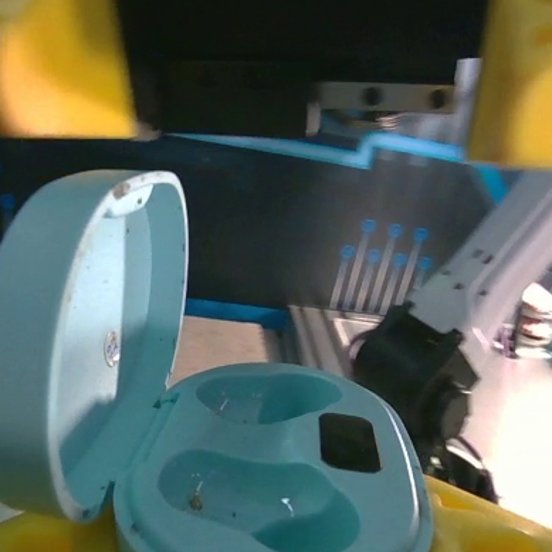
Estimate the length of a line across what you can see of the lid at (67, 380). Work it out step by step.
Real size ≈ 4.1 cm
Opposite edges: (41, 511), (110, 170)
Apparent size = √((110 - 41)² + (511 - 170)²) = 348 px
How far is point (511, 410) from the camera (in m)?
0.625
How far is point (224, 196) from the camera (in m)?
0.680
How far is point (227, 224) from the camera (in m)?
0.697
